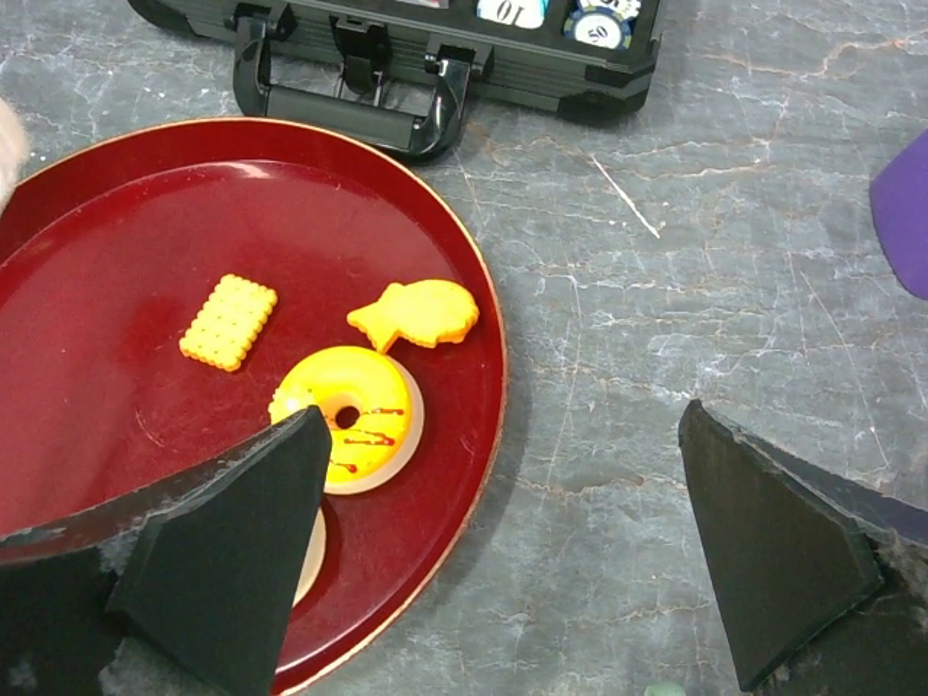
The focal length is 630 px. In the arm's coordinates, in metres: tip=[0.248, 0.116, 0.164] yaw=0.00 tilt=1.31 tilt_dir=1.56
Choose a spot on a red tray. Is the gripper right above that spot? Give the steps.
Red tray: at (58, 406)
Spot straight below the gripper: (499, 523)
Offset right in the image ≈ -0.217 m
Offset up in the image ≈ 0.054 m
Image right, in the arm's axes = (cos(yaw), sin(yaw)) = (cos(0.00), sin(0.00)) = (1.000, 0.000)
Image up, in the arm's axes = (-sin(yaw), cos(yaw)) = (0.000, 1.000)
Move = offset right × image right + offset up × image up = -0.217 × (1.000, 0.000) + 0.054 × (0.000, 1.000) = (-0.217, 0.054) m
Target = tip + move = (0.248, 0.116) + (-0.217, 0.054) = (0.031, 0.170) m
Distance to move = √((-0.217)² + 0.054²) = 0.224 m
Lined up (within 0.02 m)? 0.224 ≥ 0.02, so no
